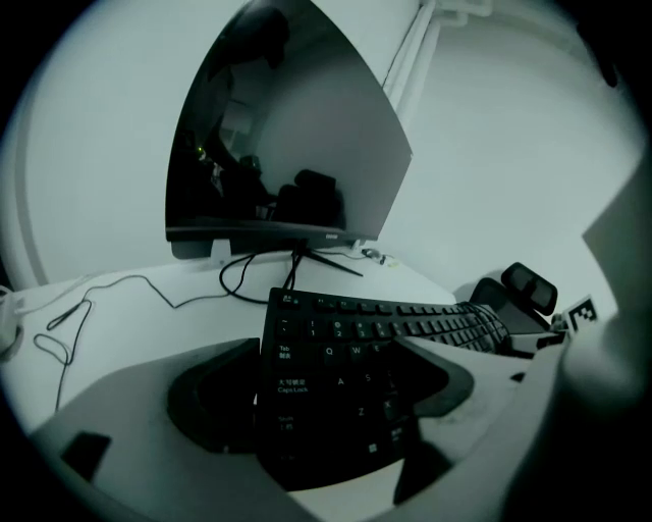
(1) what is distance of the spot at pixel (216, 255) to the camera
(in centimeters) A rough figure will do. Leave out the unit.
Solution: 27
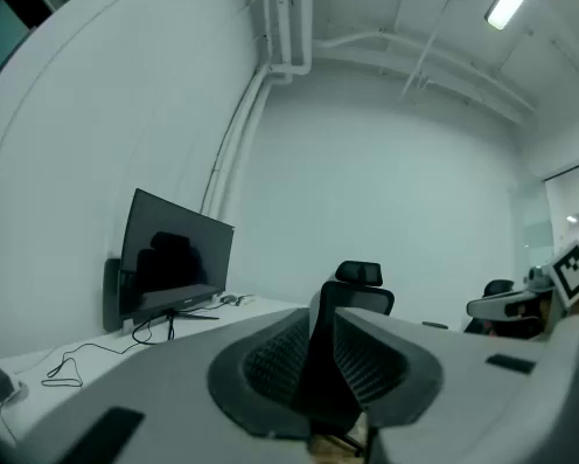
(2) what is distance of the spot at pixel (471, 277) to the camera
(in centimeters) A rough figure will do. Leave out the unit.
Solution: 119
